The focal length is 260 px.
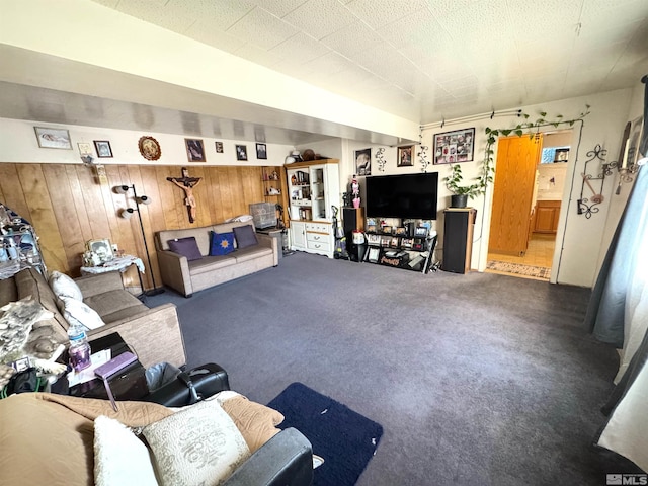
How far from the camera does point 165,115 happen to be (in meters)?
2.87

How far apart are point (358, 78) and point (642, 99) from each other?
257 centimetres

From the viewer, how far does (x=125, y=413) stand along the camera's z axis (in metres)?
0.99

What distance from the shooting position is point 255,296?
3428mm

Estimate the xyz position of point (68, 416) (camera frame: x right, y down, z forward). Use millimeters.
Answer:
(-793, 539, 803)

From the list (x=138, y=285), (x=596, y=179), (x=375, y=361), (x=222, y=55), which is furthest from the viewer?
(x=138, y=285)

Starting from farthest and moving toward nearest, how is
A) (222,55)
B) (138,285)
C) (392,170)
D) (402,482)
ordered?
(392,170) > (138,285) > (222,55) > (402,482)

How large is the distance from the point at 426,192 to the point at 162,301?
4.08 m

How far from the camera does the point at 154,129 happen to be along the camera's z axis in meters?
3.55

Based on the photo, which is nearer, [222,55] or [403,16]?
[403,16]

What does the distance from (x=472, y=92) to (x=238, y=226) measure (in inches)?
149

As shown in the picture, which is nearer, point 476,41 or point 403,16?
point 403,16

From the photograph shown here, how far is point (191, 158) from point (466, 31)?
12.8ft

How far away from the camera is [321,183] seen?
5.18 m

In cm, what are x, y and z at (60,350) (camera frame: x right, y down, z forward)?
(-129, 53, 127)

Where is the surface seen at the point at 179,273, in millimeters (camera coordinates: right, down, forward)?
(-1945, 416, 3486)

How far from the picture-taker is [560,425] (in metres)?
1.50

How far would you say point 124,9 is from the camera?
1.25m

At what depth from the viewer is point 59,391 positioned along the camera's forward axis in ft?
3.73

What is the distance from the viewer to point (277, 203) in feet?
18.4

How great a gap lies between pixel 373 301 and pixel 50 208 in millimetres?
3949

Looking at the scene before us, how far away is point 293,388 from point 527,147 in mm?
5205

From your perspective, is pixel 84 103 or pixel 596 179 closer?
pixel 84 103
